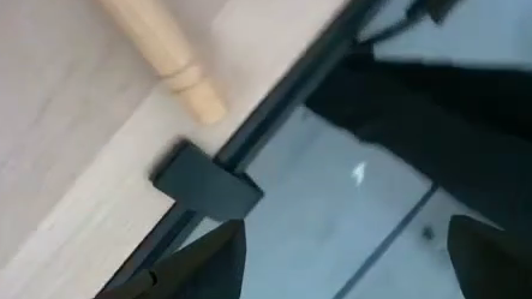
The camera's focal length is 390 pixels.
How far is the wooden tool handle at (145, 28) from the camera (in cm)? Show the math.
Real size ≈ 1.7 cm
Endpoints: (131, 39), (168, 10)
Size in pixels = sqrt((168 - 131)^2 + (39 - 10)^2) = 47 px
Depth = focal length * real size / size in pixels = 390 * 1.7 / 47 = 14.1 cm
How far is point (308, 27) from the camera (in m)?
0.18
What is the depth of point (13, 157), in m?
0.14
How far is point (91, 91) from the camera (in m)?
0.14
